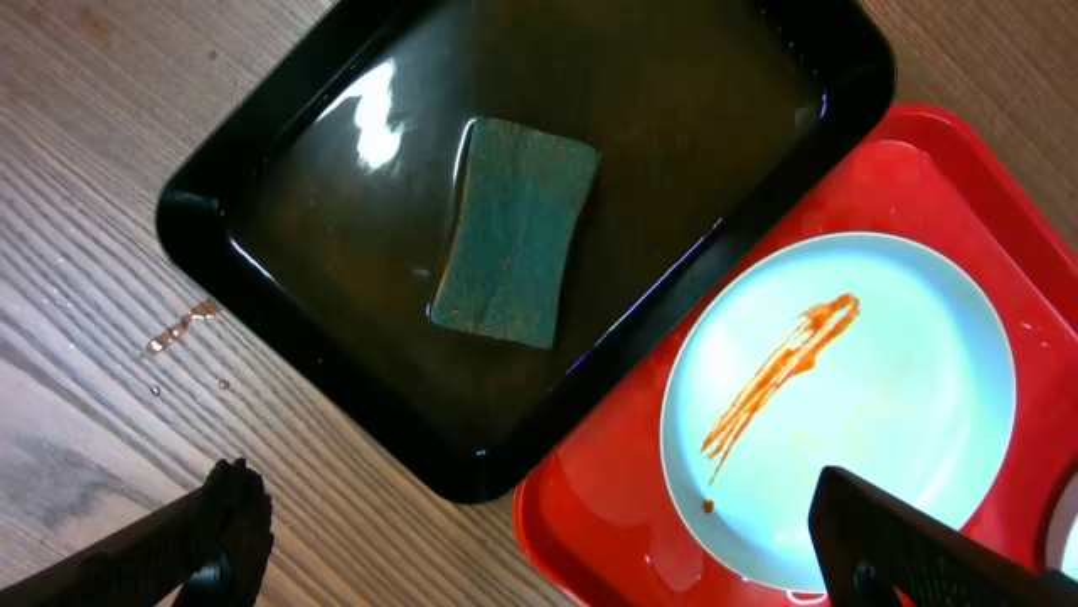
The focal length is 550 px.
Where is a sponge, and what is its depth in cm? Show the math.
Pixel: (529, 169)
Edge pixels: (488, 333), (538, 132)
Size in pixels = sqrt((538 - 488)^2 + (333 - 132)^2) = 207 px
True size ≈ 8.7 cm
Distance from the camera = focal length * true size / size in pixels = 550 * 8.7 / 207 = 23.1 cm
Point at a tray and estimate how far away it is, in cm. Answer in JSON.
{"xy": [922, 186], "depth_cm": 27.4}
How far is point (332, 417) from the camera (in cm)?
26.7
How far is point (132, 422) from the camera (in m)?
0.258
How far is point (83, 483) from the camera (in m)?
0.260
